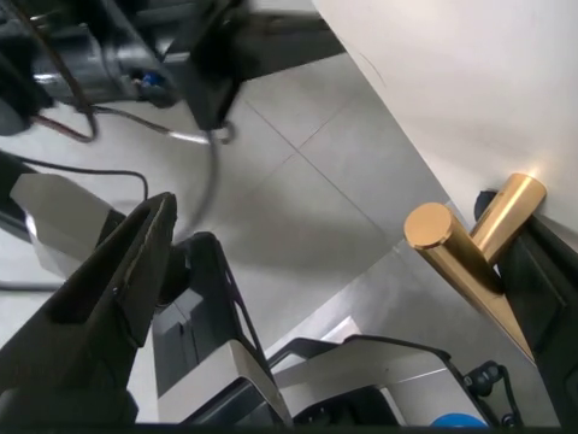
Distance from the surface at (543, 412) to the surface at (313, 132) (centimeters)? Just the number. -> 58
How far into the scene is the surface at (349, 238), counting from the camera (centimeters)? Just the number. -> 85
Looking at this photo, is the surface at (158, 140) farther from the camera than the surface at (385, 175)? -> no
